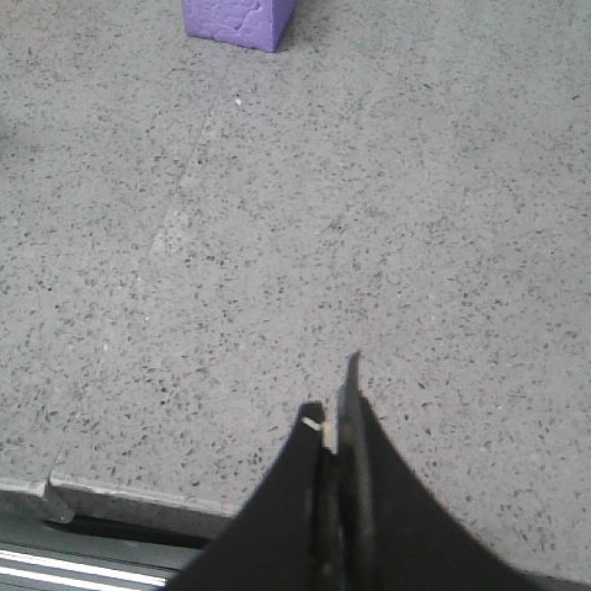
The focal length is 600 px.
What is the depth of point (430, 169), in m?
0.337
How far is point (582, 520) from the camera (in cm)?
22.8
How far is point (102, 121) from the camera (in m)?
0.341
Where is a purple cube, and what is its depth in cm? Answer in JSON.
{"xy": [248, 24], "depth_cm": 37.9}
